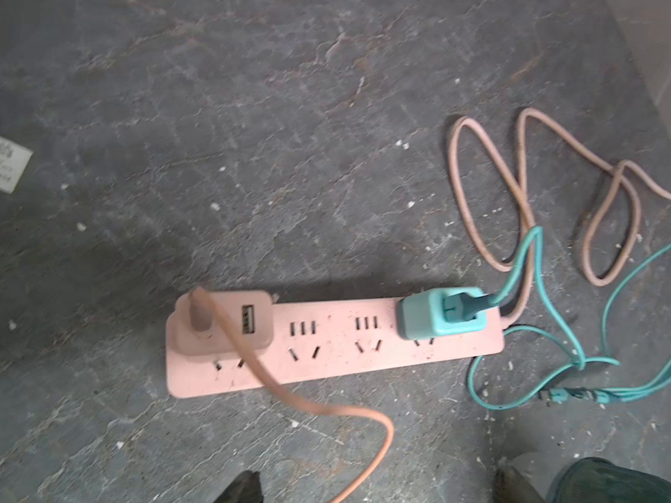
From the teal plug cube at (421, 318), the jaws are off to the left as seen in the photo.
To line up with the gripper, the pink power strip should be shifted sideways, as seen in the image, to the right.
